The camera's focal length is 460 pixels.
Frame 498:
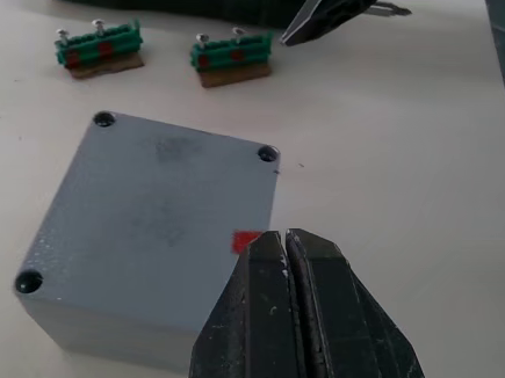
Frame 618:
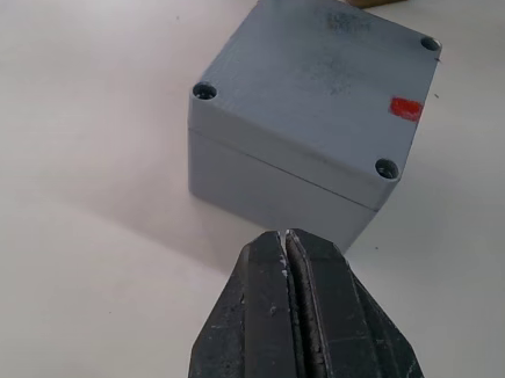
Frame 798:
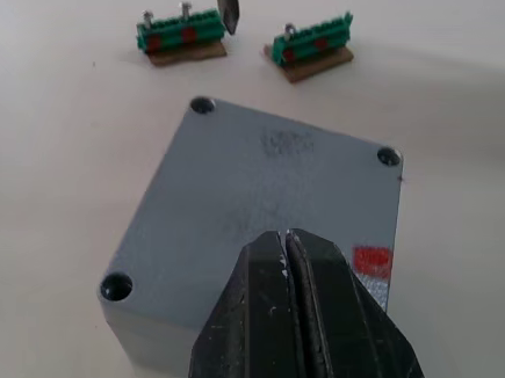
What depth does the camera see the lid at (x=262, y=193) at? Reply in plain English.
The camera depth at the lid at (x=262, y=193) is 4.8 in.

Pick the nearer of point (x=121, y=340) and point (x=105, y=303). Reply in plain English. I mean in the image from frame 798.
Of point (x=105, y=303) and point (x=121, y=340), the one nearer the lens is point (x=105, y=303).

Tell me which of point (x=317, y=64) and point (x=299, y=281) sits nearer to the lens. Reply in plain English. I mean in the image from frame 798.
When point (x=317, y=64) and point (x=299, y=281) are compared by distance to the camera, the closer is point (x=299, y=281).

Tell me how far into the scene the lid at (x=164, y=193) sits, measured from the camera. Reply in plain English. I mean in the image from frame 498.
The picture puts the lid at (x=164, y=193) at a depth of 5.6 in.

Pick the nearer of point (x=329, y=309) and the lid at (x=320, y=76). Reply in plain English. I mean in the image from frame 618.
From the camera's viewpoint, the closer of point (x=329, y=309) and the lid at (x=320, y=76) is point (x=329, y=309).

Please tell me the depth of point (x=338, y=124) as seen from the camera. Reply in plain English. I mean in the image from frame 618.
From where the picture was taken, point (x=338, y=124) is about 5.4 in away.

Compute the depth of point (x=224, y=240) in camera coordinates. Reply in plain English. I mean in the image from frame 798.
In camera coordinates, point (x=224, y=240) has a depth of 4.5 in.

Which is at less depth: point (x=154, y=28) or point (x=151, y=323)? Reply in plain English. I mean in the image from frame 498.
Between point (x=154, y=28) and point (x=151, y=323), the one that comes first in depth is point (x=151, y=323).

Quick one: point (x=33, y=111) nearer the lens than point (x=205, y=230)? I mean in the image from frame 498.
no

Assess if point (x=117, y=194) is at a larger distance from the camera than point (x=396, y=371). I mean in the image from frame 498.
yes

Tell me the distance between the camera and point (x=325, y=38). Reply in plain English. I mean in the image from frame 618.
In camera coordinates, point (x=325, y=38) has a depth of 6.2 in.

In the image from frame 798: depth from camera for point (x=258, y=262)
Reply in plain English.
The z-distance from the camera to point (x=258, y=262) is 3.4 in.

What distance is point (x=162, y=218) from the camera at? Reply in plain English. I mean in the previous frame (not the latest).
The distance from the camera to point (x=162, y=218) comes out to 6.6 in.

